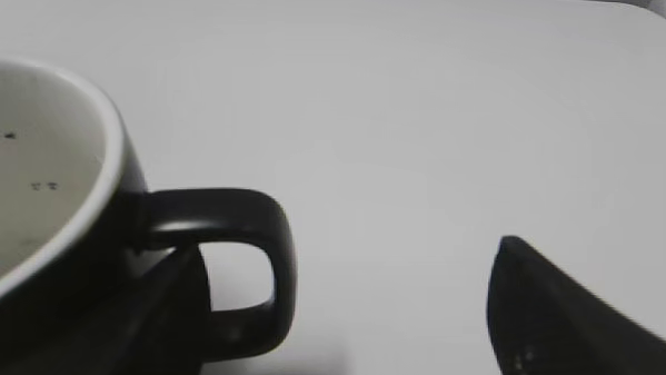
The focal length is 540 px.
the black mug @ 68,258 left/right of gripper: left
fingers-to-black mug @ 68,258 vertical offset, gripper frame (centimetres; count up as positive): +3
the black mug @ 68,258 distance from viewpoint (centimetres): 8
